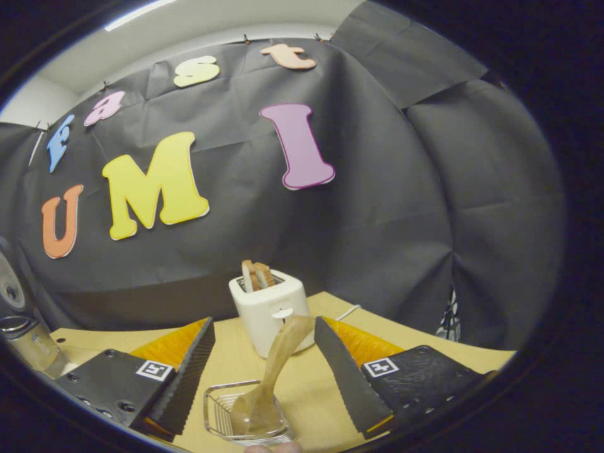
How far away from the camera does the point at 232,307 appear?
0.524 metres

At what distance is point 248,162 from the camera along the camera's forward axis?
537 mm

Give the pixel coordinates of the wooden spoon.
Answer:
(272, 370)

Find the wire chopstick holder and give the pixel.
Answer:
(219, 412)

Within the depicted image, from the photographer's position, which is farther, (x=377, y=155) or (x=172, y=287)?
(x=377, y=155)

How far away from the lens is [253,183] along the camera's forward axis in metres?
0.537

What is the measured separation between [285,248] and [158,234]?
14.40 inches

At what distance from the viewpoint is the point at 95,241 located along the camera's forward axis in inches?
16.48

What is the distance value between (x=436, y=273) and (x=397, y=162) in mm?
458

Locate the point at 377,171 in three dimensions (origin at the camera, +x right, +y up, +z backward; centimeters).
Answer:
(24.3, 19.7, -60.7)

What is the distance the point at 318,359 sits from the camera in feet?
1.050

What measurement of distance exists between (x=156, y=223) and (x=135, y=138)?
1.228 ft

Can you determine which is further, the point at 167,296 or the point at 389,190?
the point at 389,190

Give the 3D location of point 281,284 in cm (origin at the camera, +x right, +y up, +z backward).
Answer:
(-3.5, -11.8, -36.4)

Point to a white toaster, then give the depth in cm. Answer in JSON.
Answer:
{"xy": [269, 308], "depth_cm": 31.7}

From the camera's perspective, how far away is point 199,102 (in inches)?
20.87

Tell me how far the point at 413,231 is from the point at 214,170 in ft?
2.146

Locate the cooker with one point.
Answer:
[28,343]

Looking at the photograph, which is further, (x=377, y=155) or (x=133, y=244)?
(x=377, y=155)

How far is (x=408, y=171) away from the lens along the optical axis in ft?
2.055

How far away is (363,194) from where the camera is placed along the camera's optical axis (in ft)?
1.982
